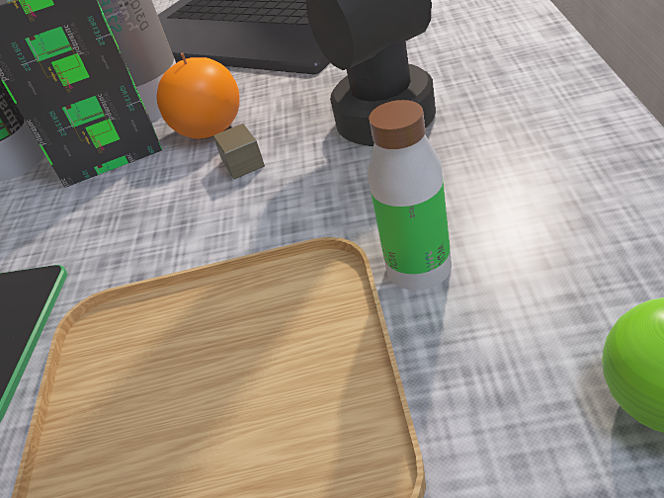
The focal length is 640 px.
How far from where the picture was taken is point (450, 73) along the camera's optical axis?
24.35 inches

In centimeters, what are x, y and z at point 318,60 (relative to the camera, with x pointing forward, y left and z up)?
(66.8, 1.4, 19.6)

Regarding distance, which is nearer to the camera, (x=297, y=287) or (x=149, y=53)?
(x=297, y=287)

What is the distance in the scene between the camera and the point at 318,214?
49.7 centimetres

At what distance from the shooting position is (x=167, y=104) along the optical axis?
0.577 meters

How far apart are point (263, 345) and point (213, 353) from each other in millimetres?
32

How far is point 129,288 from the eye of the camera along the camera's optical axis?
0.461 m

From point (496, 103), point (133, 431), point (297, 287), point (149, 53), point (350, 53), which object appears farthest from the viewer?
point (149, 53)

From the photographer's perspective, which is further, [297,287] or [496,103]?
[496,103]

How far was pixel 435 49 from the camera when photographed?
0.661m

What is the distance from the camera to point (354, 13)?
1.552 ft

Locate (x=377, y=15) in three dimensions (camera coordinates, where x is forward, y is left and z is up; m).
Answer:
(0.481, -0.034, 0.175)

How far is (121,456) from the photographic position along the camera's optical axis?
0.364m

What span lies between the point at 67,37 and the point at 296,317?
31.4 centimetres

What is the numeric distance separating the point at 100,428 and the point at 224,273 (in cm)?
13.5

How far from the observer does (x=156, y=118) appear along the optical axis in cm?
66.9

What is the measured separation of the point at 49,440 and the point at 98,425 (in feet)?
0.098
